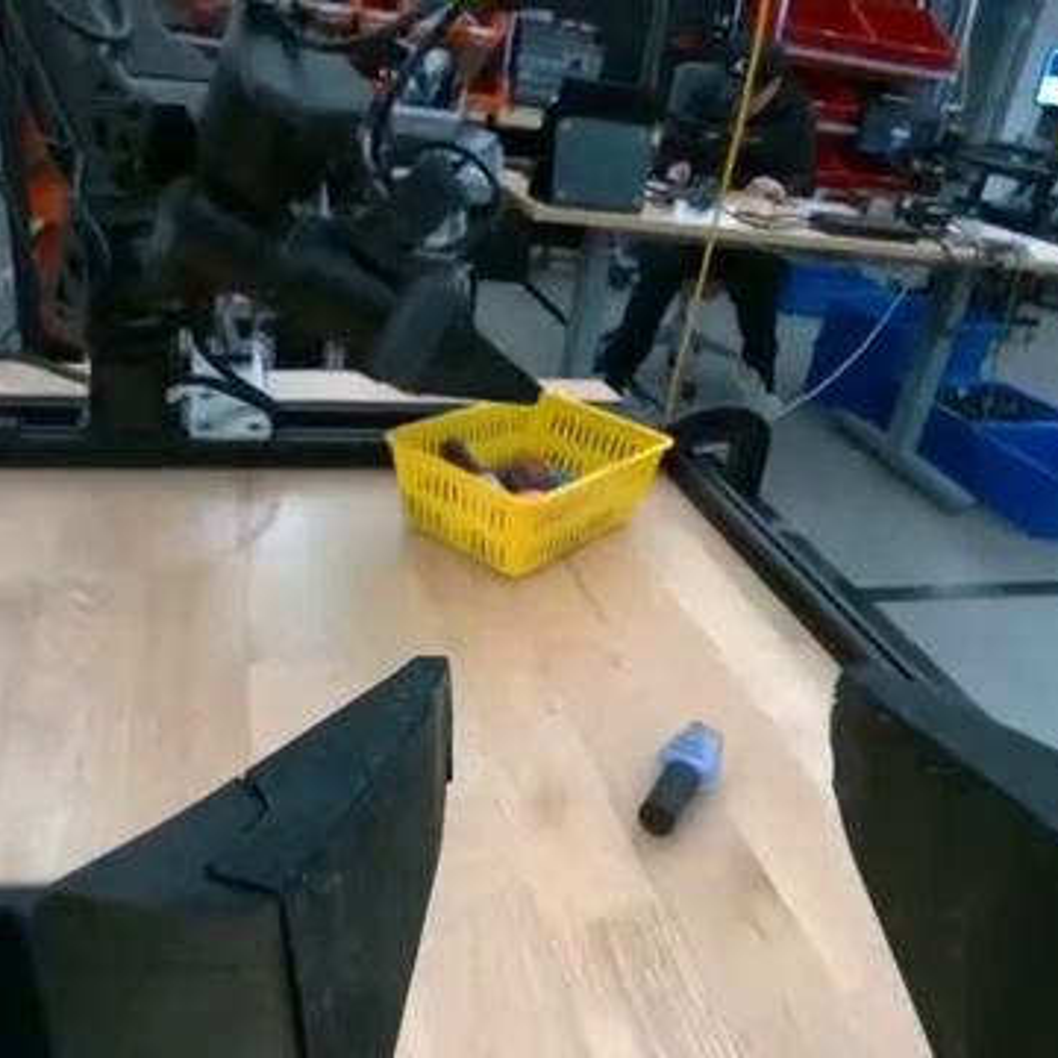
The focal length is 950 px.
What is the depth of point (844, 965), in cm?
33.4
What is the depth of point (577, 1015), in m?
0.30
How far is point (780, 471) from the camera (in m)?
3.04
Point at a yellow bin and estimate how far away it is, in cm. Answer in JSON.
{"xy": [515, 530], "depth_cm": 51.7}
